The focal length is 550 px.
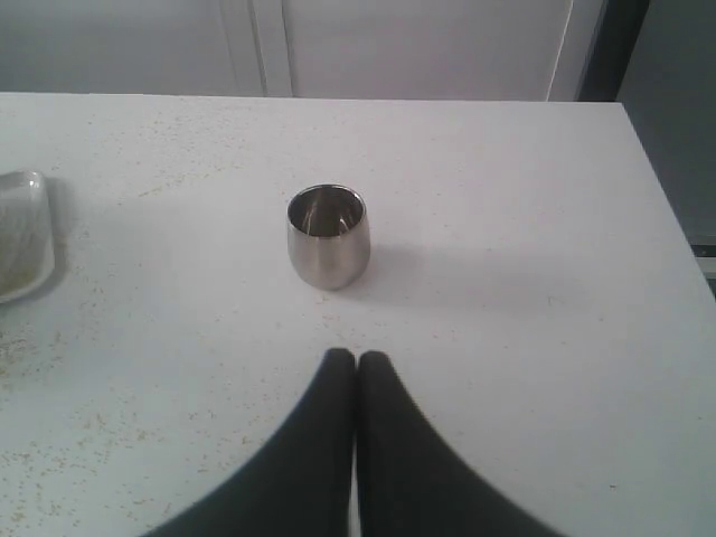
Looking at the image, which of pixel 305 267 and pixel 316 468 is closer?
pixel 316 468

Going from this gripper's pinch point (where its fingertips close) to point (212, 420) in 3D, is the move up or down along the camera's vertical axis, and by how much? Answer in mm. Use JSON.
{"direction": "down", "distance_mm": 100}

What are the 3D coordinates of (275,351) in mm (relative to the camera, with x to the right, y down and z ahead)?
(-67, 88, 459)

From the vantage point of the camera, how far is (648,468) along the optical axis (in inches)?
15.05

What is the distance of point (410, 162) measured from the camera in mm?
625

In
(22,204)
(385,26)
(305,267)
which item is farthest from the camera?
(385,26)

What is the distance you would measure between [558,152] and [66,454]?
21.88 inches

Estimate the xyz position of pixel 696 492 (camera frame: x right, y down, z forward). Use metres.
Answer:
(0.226, 0.164, 0.370)

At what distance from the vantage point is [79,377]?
45.0 cm

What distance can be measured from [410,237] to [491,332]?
129mm

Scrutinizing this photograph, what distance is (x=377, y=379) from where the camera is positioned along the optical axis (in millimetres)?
101

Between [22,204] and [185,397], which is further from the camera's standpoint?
[22,204]

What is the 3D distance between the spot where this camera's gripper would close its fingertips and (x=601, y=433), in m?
0.347

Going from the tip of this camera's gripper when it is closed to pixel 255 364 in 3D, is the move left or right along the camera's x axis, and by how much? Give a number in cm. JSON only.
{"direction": "left", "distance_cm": 8.2}

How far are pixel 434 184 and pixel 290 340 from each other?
24.4cm

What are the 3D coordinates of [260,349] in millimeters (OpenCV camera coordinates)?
(-81, 86, 461)

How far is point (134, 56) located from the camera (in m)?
1.142

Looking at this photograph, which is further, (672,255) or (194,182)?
(194,182)

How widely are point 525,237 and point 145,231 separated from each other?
1.246ft

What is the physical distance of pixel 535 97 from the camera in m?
1.134

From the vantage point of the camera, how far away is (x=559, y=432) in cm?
40.2

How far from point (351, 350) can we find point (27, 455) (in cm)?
25.0

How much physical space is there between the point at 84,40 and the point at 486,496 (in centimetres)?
128.4

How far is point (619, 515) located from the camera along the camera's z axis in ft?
1.188

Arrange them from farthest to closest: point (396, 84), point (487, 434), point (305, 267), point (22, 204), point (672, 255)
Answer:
point (396, 84) > point (22, 204) > point (672, 255) > point (305, 267) > point (487, 434)

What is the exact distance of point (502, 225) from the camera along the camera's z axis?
0.551 meters

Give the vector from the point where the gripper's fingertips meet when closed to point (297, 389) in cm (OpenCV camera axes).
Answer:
(-4.6, 8.1, 31.3)
